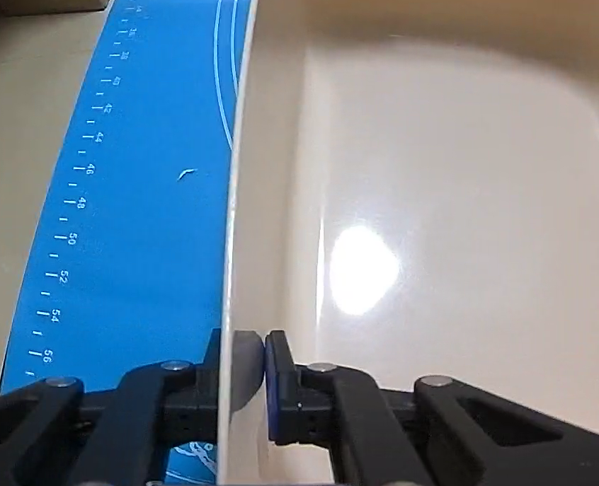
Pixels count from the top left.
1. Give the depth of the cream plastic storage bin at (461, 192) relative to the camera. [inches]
~10.0 in
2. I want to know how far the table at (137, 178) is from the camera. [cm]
~25.8 cm
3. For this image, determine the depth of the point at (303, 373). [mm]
~108 mm
